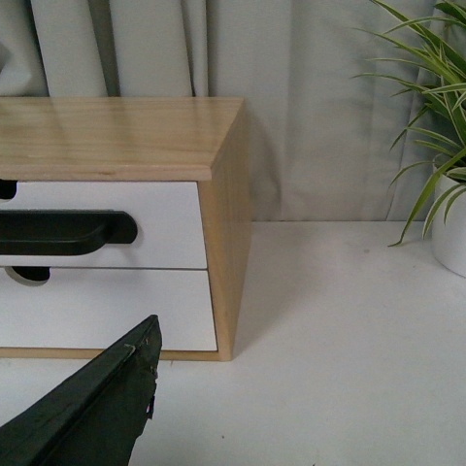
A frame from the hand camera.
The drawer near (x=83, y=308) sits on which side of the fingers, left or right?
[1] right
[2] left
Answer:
2
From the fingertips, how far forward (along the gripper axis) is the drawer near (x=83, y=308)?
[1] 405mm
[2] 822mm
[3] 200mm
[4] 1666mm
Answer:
3
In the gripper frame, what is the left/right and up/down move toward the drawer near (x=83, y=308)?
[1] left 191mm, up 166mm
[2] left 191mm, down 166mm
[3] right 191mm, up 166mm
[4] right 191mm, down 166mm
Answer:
2
